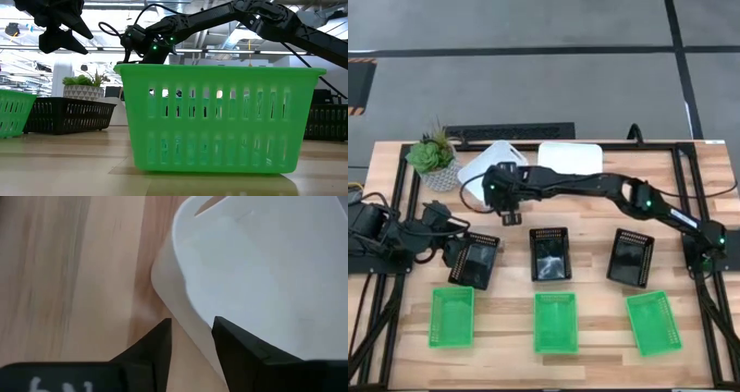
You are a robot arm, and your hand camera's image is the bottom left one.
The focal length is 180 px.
Relative to the gripper's current aim, how far over and up or down is the askew white basket @ (261, 267) (inches)? Roughly is fine. Say it as you would aloud.
Right: three inches, then up: one inch
How far ahead of the fingertips, in the direction they point, is the askew white basket @ (261, 267) (inches)? Roughly is fine. Say it as you would aloud.
Four inches
